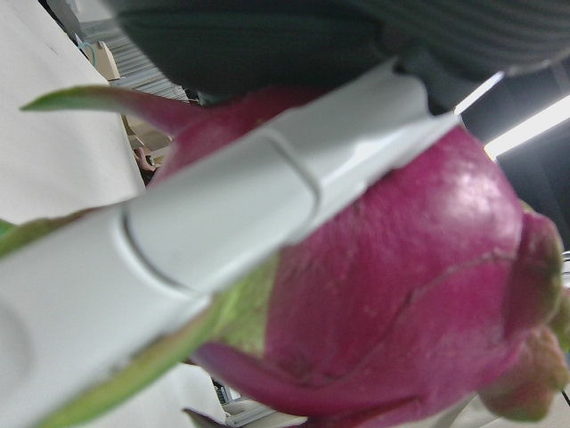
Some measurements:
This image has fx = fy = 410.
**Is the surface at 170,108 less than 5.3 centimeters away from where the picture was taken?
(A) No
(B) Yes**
A

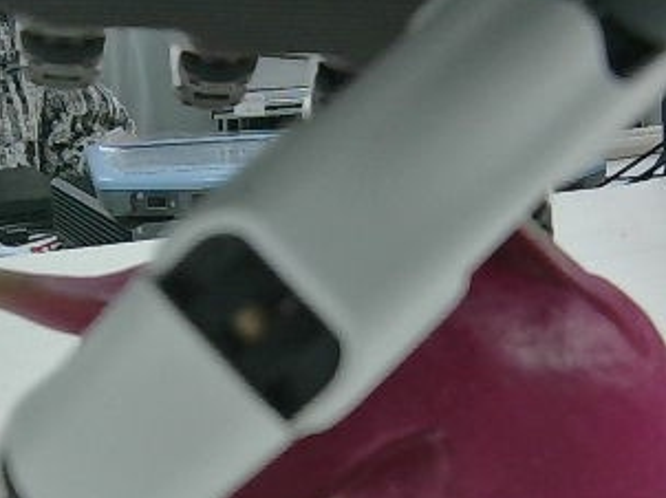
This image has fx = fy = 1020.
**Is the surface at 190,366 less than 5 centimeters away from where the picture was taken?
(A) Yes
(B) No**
B

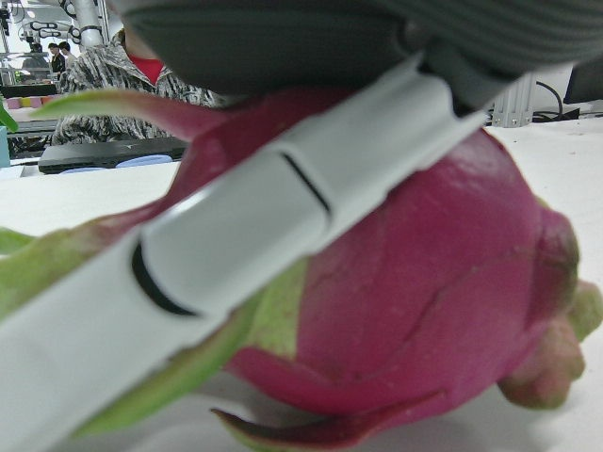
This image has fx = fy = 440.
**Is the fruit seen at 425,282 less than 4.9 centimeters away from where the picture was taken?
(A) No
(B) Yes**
A

